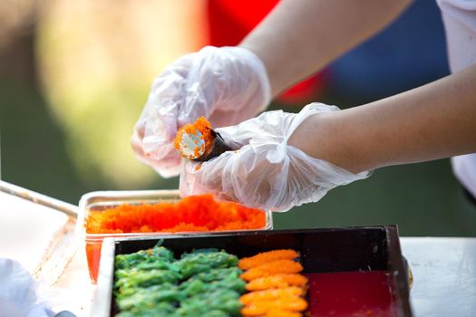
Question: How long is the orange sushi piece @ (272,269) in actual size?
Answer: 5.6 centimetres.

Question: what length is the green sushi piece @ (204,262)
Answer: 5.5 centimetres.

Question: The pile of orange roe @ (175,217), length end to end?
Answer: 19.8 centimetres.

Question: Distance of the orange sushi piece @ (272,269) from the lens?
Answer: 99.8 centimetres.

